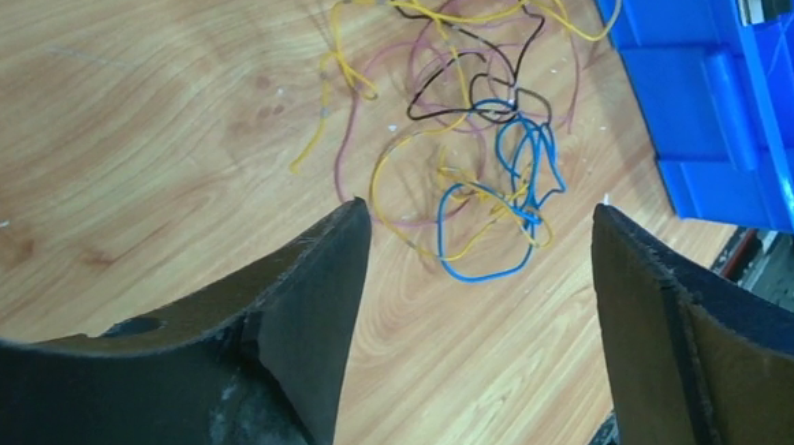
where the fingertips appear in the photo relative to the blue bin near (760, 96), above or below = below
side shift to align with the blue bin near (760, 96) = 0.14 m right
